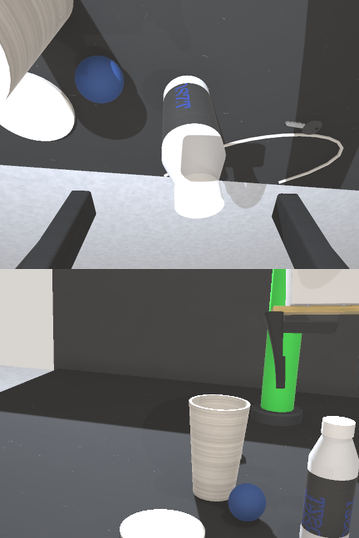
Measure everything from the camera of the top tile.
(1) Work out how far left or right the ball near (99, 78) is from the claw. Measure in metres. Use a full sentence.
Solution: The horizontal offset in the image from the tool tip to the ball near (99, 78) is 0.066m left.
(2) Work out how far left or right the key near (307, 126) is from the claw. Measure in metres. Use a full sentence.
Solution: The horizontal offset in the image from the tool tip to the key near (307, 126) is 0.143m right.
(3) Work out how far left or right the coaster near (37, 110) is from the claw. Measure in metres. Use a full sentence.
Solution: The horizontal offset in the image from the tool tip to the coaster near (37, 110) is 0.151m left.
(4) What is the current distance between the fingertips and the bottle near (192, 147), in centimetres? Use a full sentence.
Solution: The Euclidean distance from the gripper fingertips to the bottle near (192, 147) is 5.6cm.
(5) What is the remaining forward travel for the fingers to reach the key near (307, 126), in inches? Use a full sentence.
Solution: Moving straight along its axis, the tool tip reaches the level of the key near (307, 126) after 6.5in.
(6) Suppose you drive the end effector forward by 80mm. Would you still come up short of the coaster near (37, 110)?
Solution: Yes
